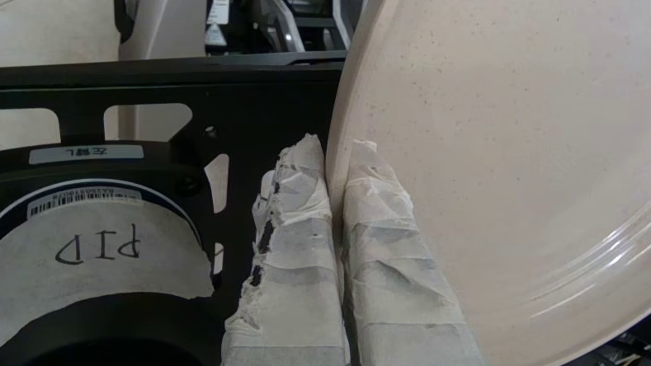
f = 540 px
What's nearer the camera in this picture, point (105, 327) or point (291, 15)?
point (105, 327)
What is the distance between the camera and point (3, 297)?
roughly 15.3 cm
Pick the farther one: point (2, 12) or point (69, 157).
point (2, 12)
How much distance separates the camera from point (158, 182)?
roughly 20.7 cm
